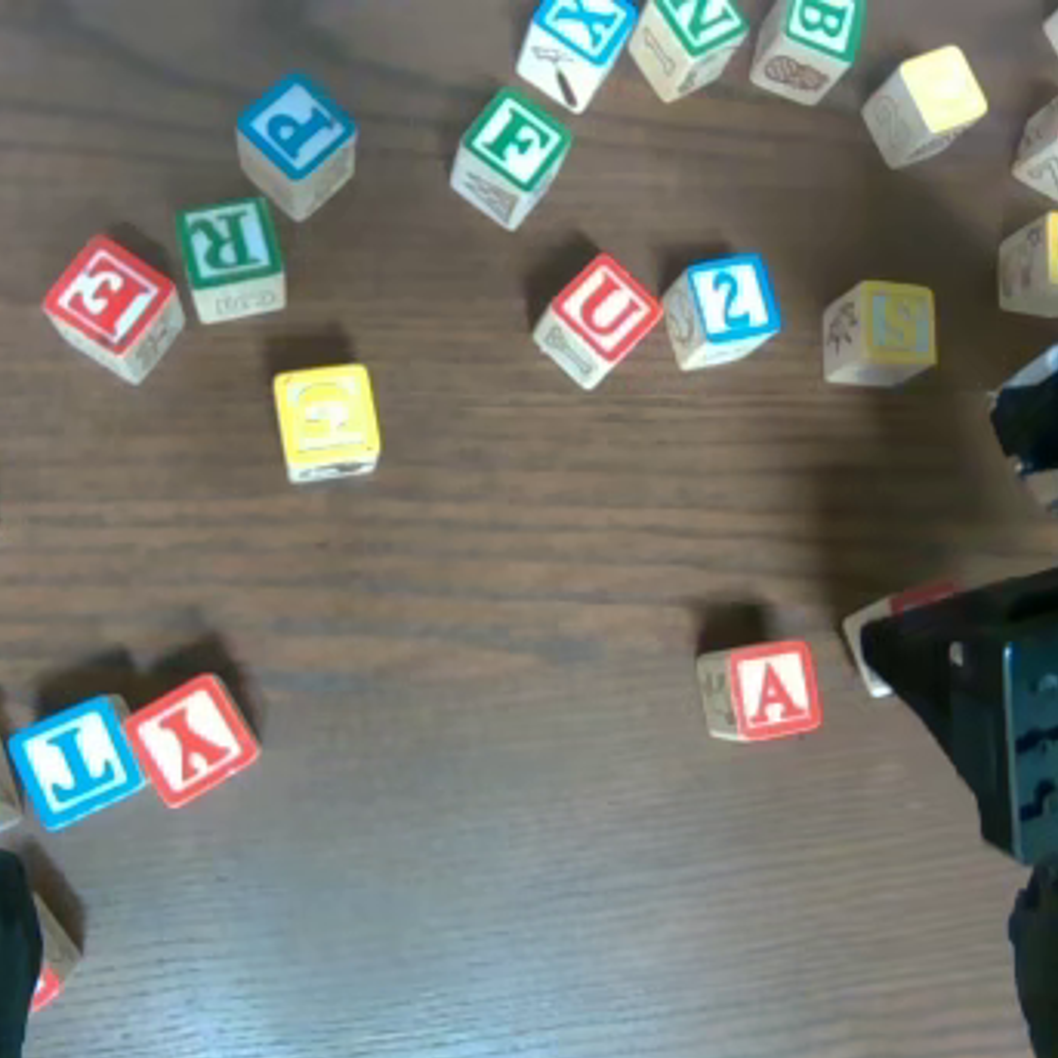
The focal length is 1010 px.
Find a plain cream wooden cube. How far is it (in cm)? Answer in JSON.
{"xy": [929, 103], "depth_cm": 38.4}
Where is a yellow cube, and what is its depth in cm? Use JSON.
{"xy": [328, 414], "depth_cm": 32.1}
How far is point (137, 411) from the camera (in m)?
0.34
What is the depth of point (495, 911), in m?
0.34
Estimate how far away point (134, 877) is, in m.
0.32
